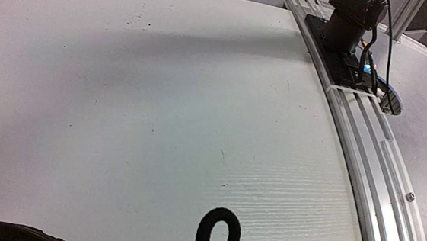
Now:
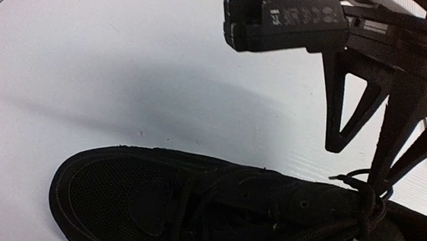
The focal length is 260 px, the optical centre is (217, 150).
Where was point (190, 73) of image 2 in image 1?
[24, 148]
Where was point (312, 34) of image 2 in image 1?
moved
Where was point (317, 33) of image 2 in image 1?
moved
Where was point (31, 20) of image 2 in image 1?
out of view
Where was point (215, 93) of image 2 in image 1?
[43, 164]
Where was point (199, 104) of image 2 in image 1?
[29, 181]
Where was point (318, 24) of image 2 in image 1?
moved
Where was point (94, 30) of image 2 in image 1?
out of view
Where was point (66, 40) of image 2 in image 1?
out of view
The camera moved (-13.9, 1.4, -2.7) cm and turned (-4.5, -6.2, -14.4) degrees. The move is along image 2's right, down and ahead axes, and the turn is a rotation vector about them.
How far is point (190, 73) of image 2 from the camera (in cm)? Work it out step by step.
Match in image 1: (24, 148)
Lens distortion: too large to triangulate
Estimated depth ≈ 26.3 cm
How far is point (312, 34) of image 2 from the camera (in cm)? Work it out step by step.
Match in image 1: it moved, so can't triangulate
Estimated depth ≈ 8.9 cm
